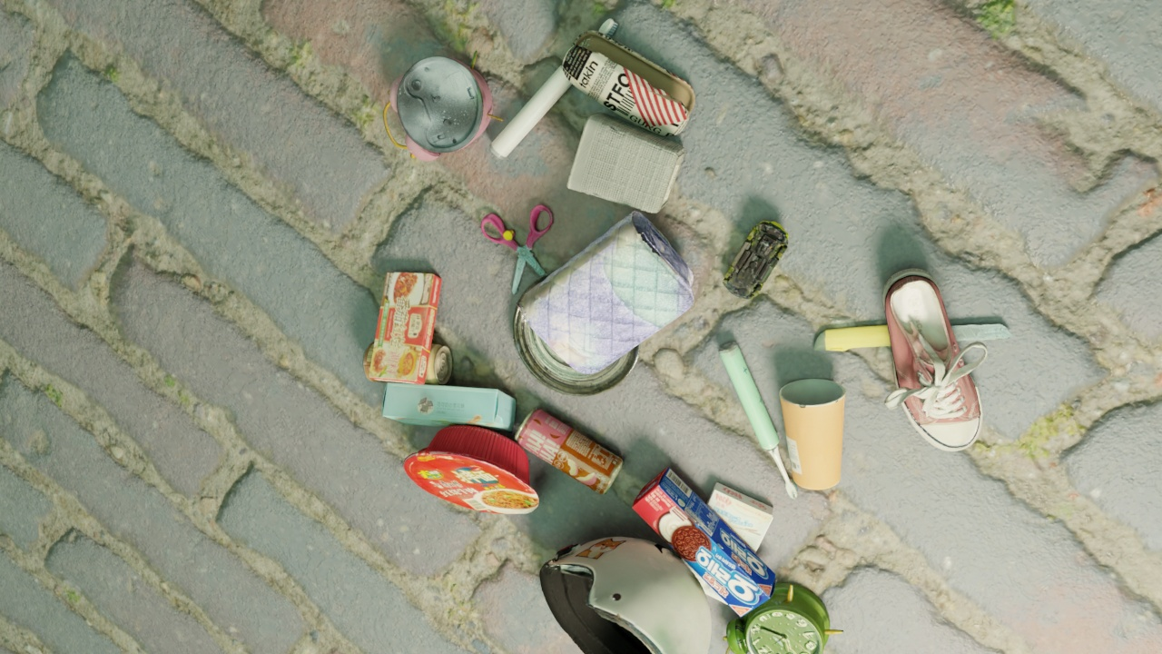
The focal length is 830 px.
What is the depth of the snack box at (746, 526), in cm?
113.6
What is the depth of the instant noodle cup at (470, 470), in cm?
115.7
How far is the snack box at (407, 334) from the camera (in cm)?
114.8
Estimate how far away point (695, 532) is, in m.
1.07
